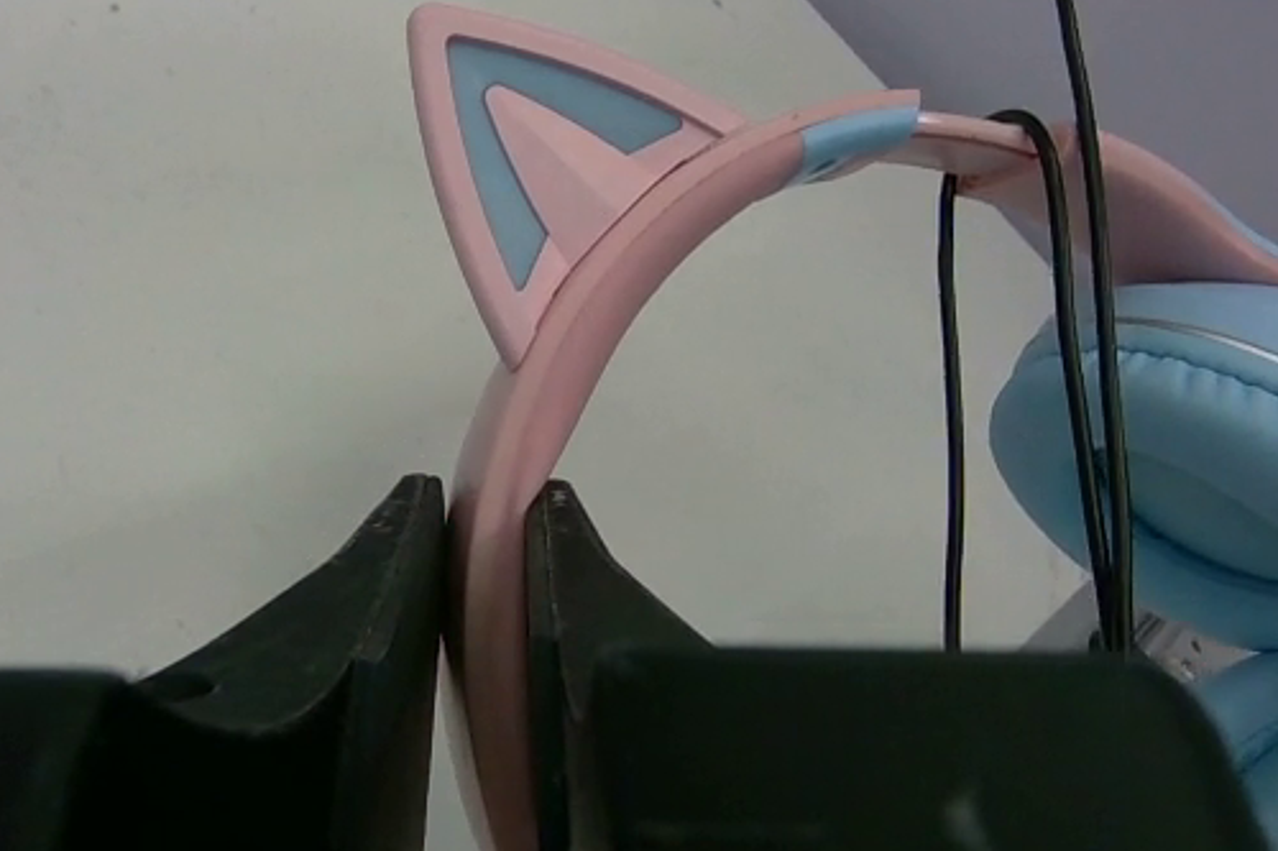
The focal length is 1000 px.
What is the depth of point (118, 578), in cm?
33.3
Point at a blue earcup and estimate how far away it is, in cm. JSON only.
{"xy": [1223, 364], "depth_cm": 16.9}
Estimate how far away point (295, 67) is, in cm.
50.9
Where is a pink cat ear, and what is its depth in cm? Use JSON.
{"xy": [548, 126], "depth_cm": 14.3}
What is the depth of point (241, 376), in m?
0.395
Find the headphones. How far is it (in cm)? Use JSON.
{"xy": [581, 169], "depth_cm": 14.3}
